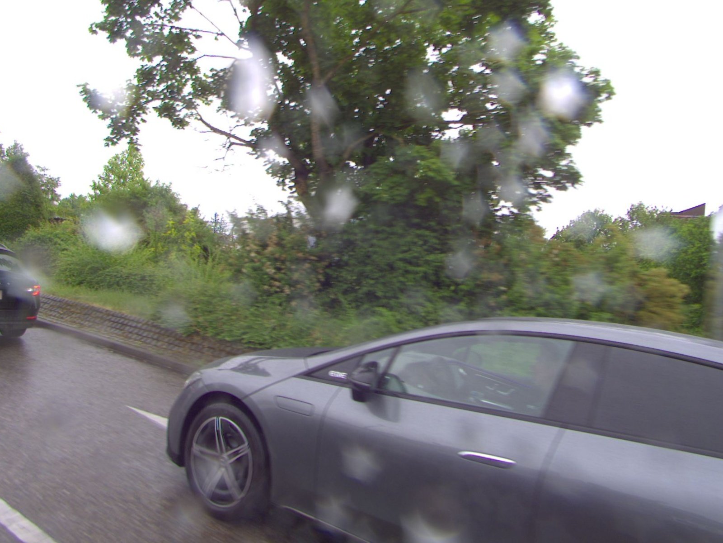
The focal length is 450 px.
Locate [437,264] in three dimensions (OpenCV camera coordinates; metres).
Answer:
(1.14, -0.09, 6.82)

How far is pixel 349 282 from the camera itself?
8038 mm

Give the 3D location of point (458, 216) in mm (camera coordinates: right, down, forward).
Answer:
(1546, -839, 7207)

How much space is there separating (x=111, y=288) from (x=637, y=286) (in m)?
11.8

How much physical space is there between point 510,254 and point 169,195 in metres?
16.1

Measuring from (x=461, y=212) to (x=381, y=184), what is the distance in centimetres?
157

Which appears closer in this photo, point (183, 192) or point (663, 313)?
point (663, 313)

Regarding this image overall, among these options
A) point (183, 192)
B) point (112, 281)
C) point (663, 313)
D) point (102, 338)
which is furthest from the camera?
point (183, 192)

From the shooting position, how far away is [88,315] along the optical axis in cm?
862

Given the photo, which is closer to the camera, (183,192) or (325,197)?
(325,197)

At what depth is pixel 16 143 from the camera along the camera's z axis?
59877mm

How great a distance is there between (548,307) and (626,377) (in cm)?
442

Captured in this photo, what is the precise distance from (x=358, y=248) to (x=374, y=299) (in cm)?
86

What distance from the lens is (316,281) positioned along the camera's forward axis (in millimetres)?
7651

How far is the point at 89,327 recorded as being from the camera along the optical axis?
8.25m

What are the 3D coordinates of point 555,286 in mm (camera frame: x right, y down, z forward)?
(2717, 206, 6362)

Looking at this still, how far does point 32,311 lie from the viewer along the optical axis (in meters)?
6.33

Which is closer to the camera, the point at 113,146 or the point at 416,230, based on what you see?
the point at 416,230

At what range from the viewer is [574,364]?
7.50 feet

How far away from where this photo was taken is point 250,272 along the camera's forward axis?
7.65 m

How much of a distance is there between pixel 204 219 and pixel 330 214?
15.7m

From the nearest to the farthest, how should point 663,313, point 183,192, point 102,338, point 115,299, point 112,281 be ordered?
point 663,313
point 102,338
point 115,299
point 112,281
point 183,192

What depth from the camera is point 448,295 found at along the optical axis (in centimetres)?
712
